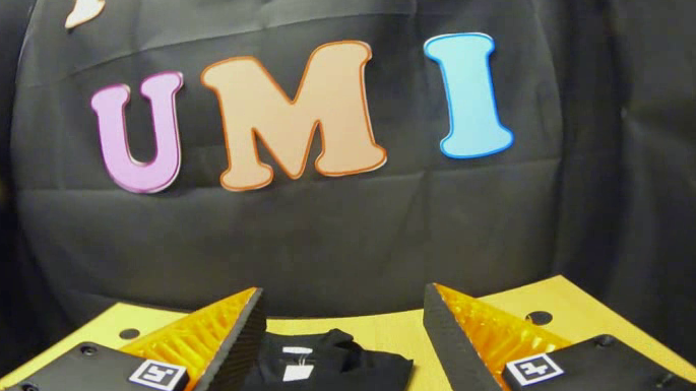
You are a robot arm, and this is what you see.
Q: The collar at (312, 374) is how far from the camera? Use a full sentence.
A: The z-distance from the camera to the collar at (312, 374) is 481 millimetres.
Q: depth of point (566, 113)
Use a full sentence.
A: The camera sees point (566, 113) at a depth of 608 millimetres.
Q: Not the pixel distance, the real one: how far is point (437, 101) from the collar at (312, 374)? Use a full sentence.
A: Taking depth into account, point (437, 101) and the collar at (312, 374) are 611 millimetres apart.
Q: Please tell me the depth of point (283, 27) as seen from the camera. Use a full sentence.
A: The distance between the camera and point (283, 27) comes out to 599 millimetres.
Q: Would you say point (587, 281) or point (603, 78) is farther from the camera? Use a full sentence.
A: Comparing how far point (587, 281) and point (603, 78) are from the camera, the farther is point (587, 281).
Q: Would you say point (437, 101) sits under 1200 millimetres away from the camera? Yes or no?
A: Yes.
